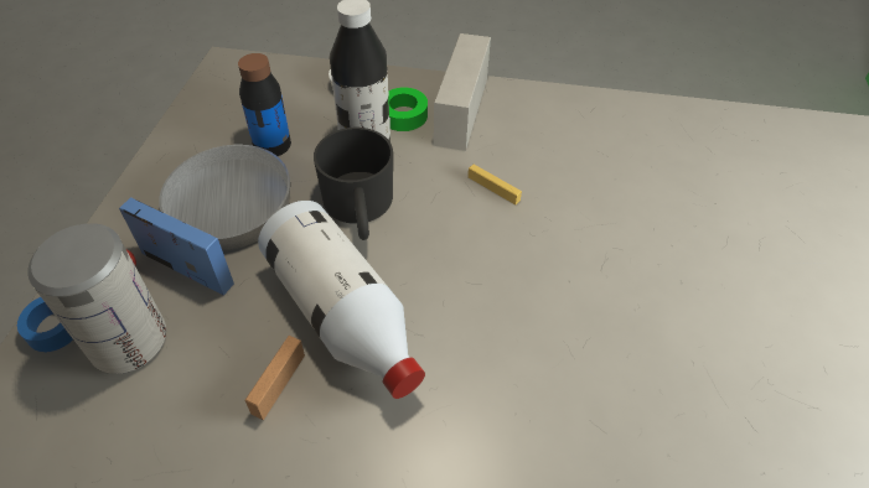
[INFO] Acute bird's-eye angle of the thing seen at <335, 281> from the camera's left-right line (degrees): 53
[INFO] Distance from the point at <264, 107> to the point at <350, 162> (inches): 4
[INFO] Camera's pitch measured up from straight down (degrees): 38
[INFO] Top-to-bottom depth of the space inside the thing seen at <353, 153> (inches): 2
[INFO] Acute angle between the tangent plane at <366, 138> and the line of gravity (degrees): 2
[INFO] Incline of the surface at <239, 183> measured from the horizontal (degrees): 0
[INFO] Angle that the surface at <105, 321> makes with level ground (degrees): 90
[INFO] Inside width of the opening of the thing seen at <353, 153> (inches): 3
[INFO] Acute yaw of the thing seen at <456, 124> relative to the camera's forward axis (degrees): 12
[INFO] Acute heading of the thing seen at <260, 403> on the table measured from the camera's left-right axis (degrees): 66
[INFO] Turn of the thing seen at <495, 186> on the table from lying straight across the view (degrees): 40
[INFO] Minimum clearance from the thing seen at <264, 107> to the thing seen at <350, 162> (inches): 3
